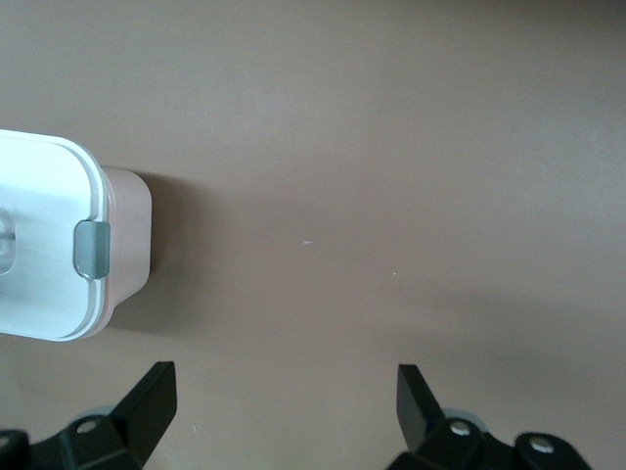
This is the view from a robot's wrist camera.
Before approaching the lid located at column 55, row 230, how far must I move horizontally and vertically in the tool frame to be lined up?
Move the gripper 29.7cm left and 3.4cm up.
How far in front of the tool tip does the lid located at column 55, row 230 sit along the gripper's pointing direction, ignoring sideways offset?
It's 29.2cm.
